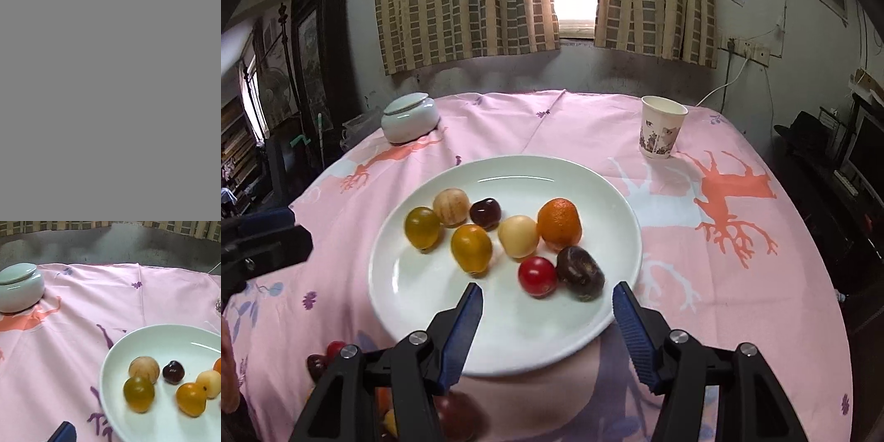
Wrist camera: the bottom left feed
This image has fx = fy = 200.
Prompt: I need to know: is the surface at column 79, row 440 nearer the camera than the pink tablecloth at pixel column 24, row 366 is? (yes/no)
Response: yes

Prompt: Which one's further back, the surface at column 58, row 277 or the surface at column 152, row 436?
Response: the surface at column 58, row 277

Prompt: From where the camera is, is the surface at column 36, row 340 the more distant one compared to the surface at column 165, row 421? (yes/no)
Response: yes

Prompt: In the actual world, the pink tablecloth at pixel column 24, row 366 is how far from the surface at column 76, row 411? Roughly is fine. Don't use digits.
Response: one hundred twenty-three millimetres

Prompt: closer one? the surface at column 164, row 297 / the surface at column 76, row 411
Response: the surface at column 76, row 411

